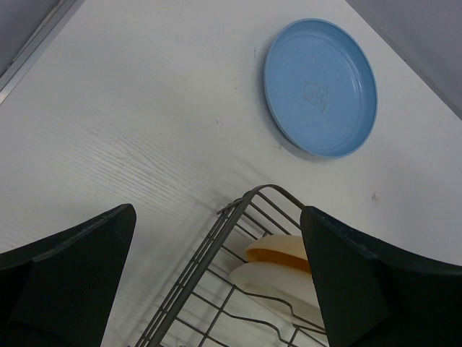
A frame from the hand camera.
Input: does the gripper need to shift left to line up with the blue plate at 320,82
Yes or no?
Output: no
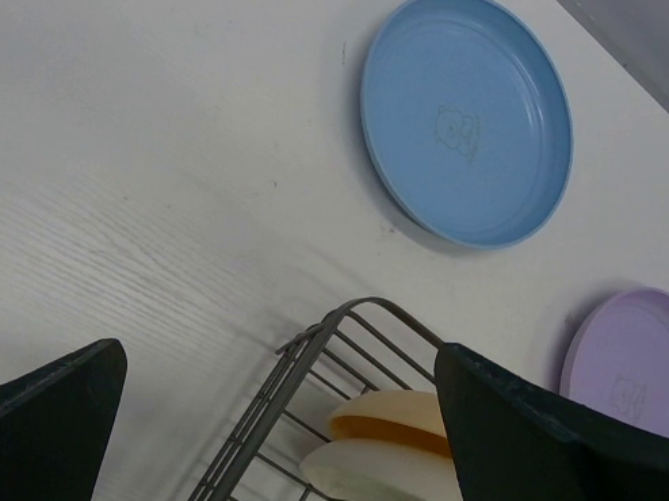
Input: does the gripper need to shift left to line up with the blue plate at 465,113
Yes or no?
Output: no
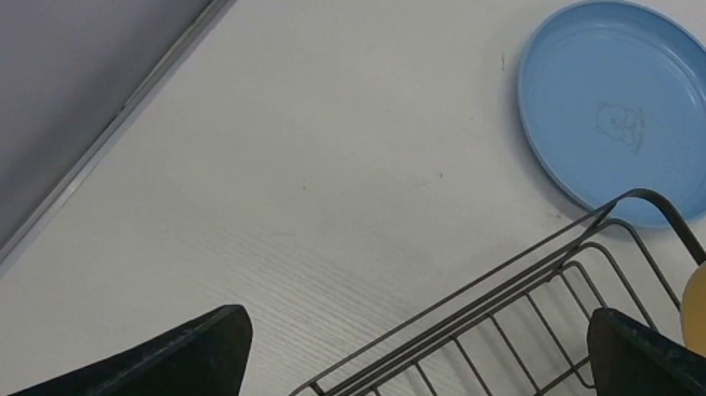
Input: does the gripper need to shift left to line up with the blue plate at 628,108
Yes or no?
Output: no
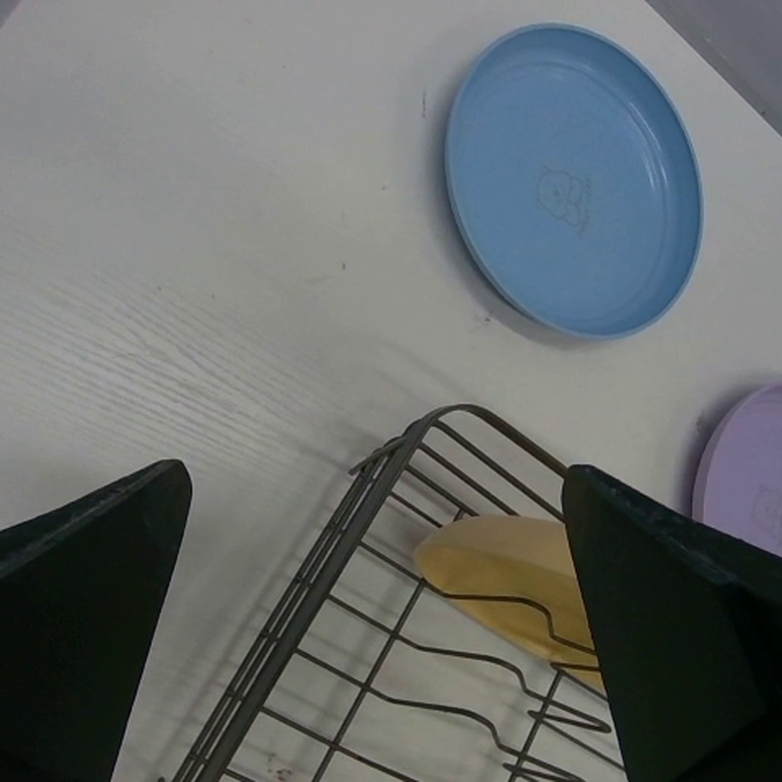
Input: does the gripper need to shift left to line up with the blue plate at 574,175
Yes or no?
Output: no
